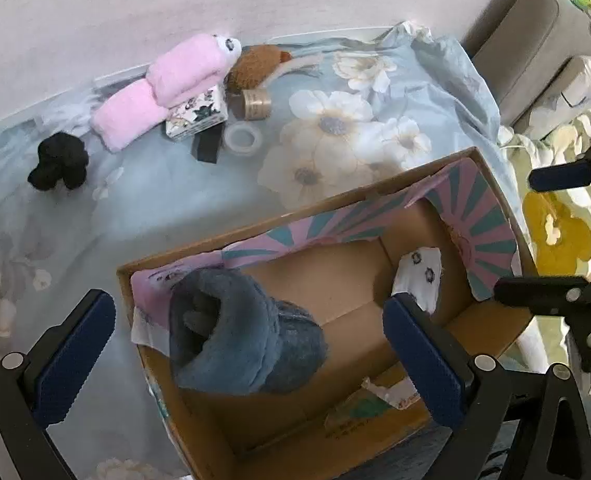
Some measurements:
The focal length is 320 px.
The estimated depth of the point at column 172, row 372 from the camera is 186 millimetres.
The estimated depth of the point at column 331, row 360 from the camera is 287 millimetres.
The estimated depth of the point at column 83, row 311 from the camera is 80 millimetres.
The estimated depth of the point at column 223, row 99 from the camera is 300 millimetres.
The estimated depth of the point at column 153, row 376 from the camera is 158 millimetres.
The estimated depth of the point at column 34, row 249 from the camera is 237 millimetres.
